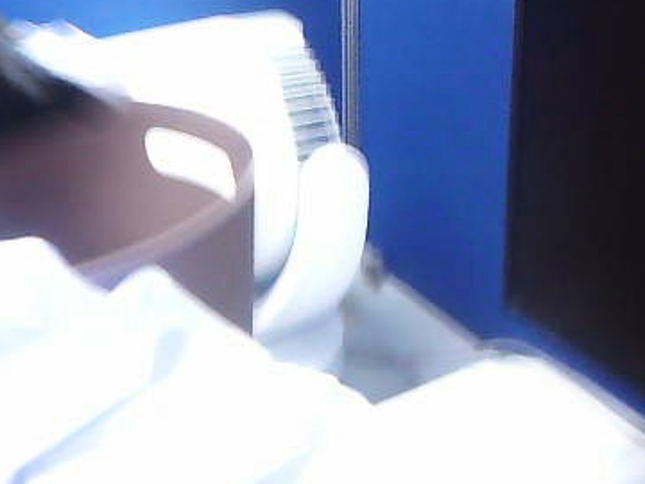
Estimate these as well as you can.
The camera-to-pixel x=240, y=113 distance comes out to 53 centimeters.
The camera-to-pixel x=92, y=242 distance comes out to 44 centimeters.
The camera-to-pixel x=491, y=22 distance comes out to 61 centimeters.
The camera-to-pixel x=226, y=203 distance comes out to 30 centimeters.
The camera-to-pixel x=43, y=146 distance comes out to 42 centimeters.
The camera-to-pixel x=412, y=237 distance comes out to 78 centimeters.
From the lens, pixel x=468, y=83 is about 65 centimeters away.
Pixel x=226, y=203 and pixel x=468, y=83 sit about 40 centimeters from each other.
